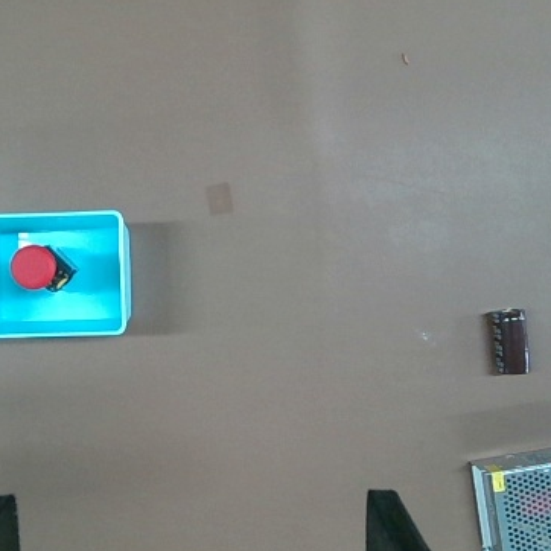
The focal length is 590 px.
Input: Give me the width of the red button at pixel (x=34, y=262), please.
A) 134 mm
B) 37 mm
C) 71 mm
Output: B
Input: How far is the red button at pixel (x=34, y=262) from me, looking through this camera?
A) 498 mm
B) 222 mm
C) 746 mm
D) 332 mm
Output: A
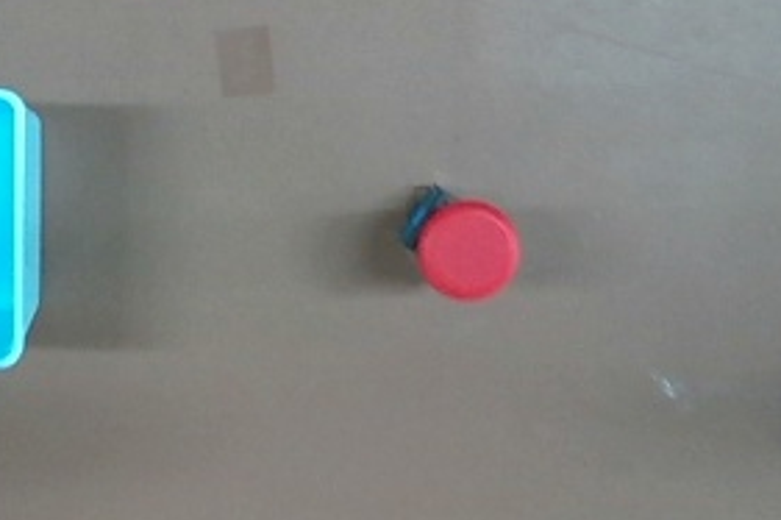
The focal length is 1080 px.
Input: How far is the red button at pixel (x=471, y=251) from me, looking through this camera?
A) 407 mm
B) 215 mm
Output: A
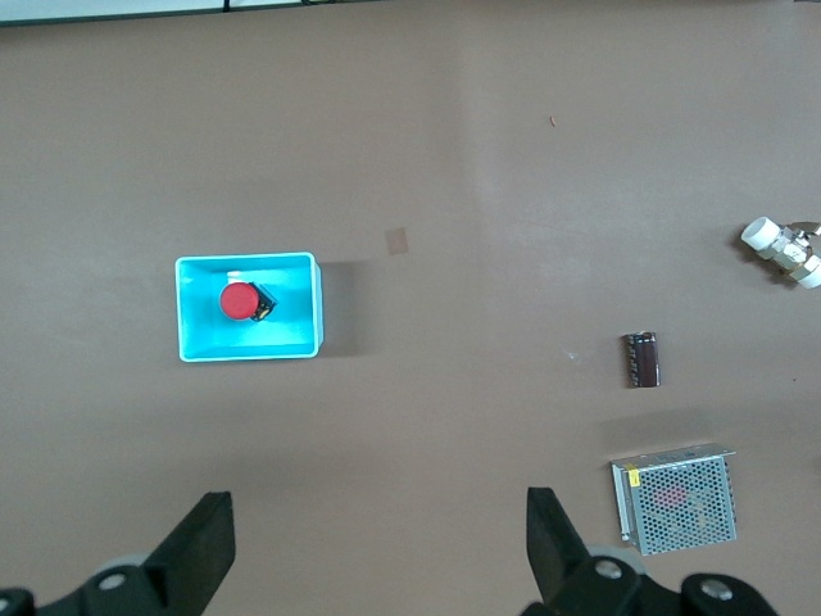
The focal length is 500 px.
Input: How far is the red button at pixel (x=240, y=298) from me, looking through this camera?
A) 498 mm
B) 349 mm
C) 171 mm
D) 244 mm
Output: A
